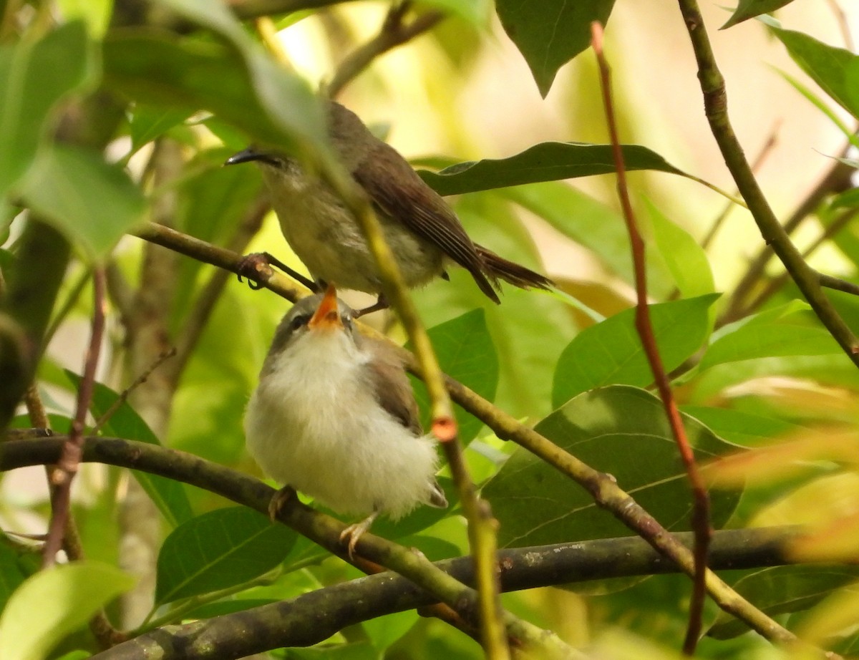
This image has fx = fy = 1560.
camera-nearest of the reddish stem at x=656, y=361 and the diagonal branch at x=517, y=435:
The reddish stem.
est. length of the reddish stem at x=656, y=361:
169 mm.
